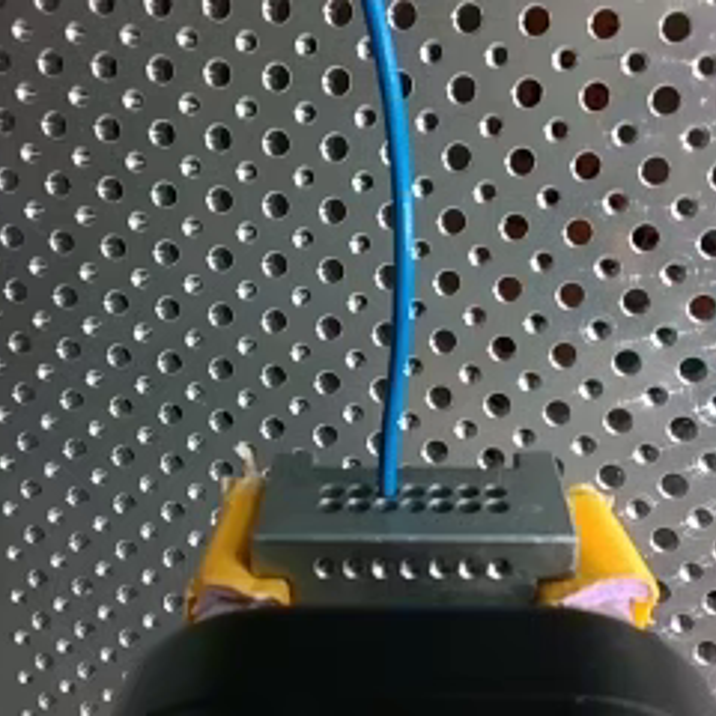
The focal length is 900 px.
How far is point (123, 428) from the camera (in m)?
0.34
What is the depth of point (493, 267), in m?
0.29
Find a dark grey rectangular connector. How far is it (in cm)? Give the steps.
Pixel: (460, 544)
Opposite edges: (258, 529), (574, 529)
Size in pixels = 574 - 258 = 316 px
True size: about 4.3 cm
Depth = focal length * true size / size in pixels = 900 * 4.3 / 316 = 12.2 cm
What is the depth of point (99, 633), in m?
0.37
